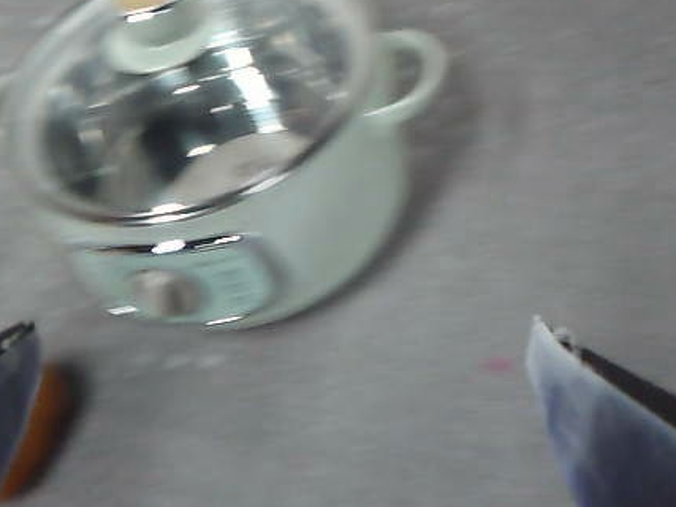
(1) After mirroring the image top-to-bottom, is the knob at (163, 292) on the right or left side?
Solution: left
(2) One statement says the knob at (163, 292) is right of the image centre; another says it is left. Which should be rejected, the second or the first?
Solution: the first
